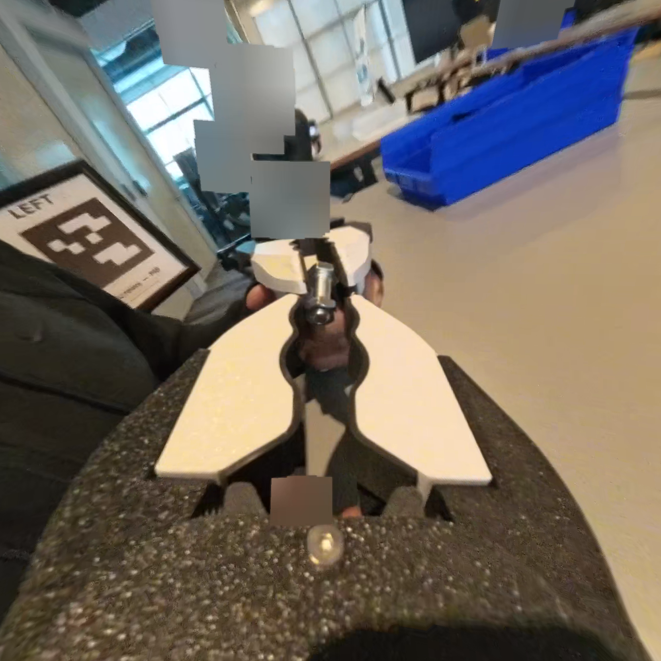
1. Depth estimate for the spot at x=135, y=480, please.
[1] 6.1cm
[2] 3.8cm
1
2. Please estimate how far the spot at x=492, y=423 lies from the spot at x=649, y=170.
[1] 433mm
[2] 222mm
1
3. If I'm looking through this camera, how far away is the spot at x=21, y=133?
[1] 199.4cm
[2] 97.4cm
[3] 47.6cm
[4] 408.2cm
1
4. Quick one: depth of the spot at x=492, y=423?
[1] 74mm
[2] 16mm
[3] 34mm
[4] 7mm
1
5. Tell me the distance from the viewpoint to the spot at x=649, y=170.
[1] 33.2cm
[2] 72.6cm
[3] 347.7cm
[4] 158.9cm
1
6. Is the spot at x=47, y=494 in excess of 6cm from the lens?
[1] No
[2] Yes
2
